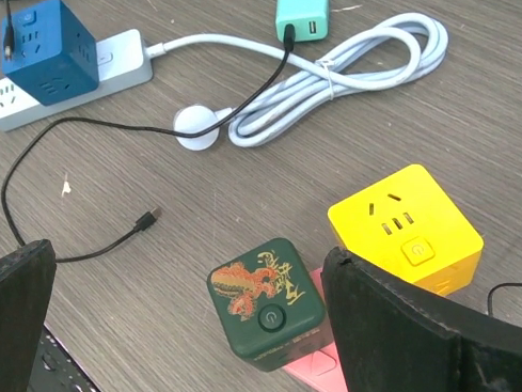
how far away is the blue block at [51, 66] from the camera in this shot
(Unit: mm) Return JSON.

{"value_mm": 374}

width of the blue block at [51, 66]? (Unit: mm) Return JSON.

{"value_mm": 87}

